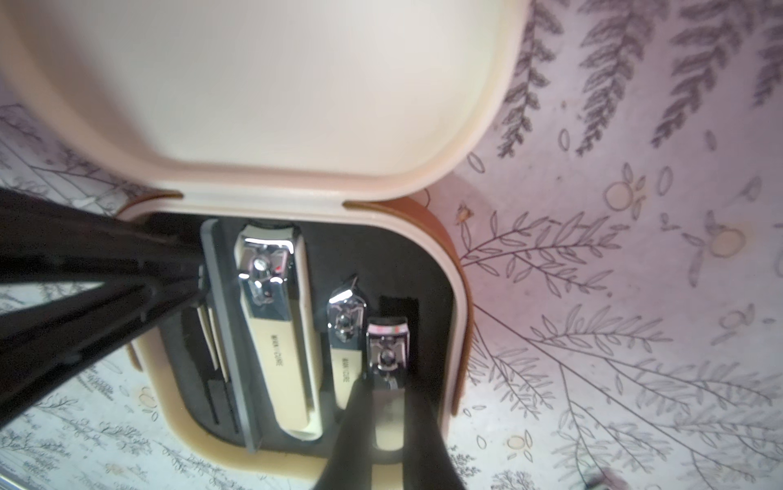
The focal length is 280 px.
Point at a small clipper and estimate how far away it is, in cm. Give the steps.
Position in the image: (346, 310)
Opposite edges: (329, 342), (362, 342)
Size in the image = 362 - 329 = 33 px
Physical size ~ 1.1 cm
Depth = focal length * physical size / size in the image = 280 * 1.1 / 33 = 9.3 cm
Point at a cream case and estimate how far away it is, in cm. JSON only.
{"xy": [289, 111], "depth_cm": 6.3}
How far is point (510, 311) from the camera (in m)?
0.094
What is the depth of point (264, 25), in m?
0.057
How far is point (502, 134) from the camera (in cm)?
7.4
